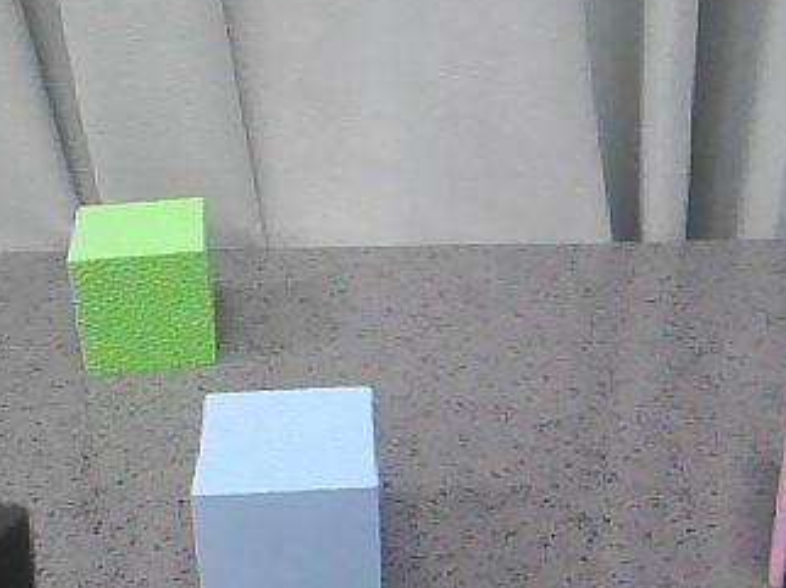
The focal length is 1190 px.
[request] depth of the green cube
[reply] 21.0 in
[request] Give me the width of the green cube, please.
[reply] 2.3 in
